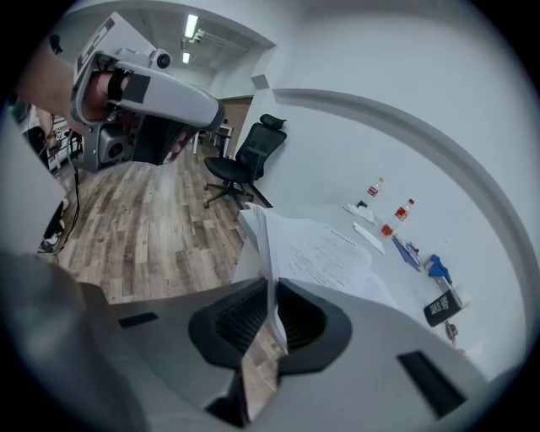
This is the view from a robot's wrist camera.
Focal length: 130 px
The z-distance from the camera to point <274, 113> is 1.48 m.
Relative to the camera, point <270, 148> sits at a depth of 1.35 m.
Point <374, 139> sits 0.73 m from the camera.
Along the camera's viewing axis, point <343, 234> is 0.37 m out.
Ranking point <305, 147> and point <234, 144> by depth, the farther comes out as point <234, 144>.
